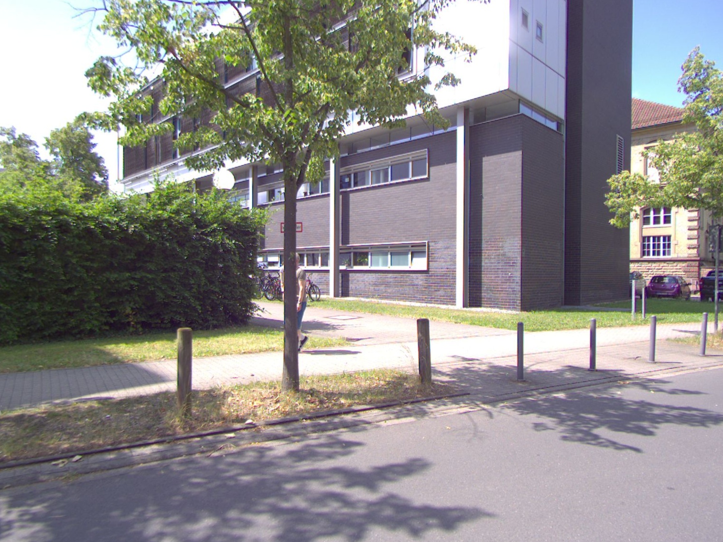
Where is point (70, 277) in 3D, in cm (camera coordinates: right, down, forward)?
(-580, 12, 899)

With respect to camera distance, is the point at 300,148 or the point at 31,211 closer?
the point at 300,148

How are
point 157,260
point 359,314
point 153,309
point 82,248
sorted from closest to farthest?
point 82,248
point 157,260
point 153,309
point 359,314

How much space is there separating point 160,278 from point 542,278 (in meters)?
14.7

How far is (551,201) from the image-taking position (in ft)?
65.8

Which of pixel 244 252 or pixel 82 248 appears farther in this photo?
pixel 244 252

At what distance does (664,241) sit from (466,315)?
3180cm

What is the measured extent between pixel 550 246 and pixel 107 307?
54.9 ft

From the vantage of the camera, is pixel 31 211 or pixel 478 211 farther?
pixel 478 211

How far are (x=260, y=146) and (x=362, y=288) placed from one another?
17.1 metres

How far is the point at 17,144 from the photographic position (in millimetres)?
44718

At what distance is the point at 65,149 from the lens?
49779 millimetres

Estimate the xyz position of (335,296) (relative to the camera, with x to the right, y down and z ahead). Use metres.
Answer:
(-1.14, 1.07, 20.24)

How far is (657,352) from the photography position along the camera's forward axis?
902 centimetres

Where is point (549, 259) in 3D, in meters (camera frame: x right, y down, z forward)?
(7.66, -0.46, 19.82)

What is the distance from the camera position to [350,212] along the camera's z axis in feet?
76.8

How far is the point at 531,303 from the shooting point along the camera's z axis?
18193 millimetres

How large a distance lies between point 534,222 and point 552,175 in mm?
2745

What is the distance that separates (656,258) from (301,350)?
129 ft

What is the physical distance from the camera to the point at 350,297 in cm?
2004

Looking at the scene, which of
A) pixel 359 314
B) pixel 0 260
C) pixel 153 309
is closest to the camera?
pixel 0 260

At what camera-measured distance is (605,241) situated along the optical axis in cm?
2525

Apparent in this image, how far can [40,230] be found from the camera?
340 inches
